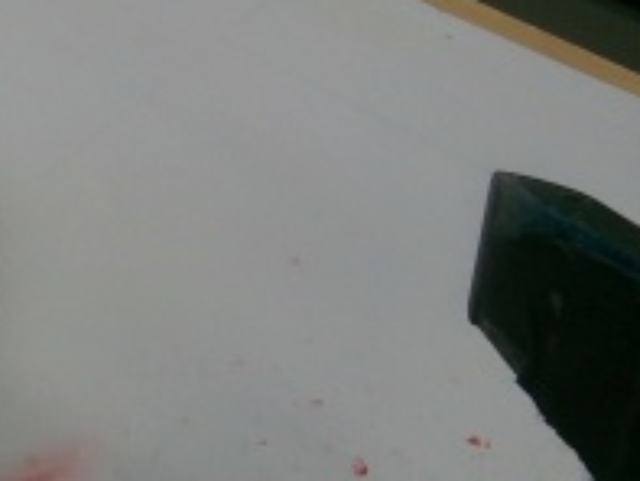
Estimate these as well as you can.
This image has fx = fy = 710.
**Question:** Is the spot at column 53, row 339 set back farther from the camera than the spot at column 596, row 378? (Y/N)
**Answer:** Y

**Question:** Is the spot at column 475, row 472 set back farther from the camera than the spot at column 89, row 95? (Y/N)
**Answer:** N

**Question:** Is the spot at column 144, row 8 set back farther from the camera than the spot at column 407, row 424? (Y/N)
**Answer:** Y

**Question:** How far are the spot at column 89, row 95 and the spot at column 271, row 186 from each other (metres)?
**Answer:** ~0.079 m

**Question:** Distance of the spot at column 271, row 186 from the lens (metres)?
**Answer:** ~0.264 m

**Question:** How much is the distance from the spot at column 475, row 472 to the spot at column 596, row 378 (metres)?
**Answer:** ~0.136 m

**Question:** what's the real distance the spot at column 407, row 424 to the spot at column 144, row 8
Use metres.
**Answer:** ~0.223 m

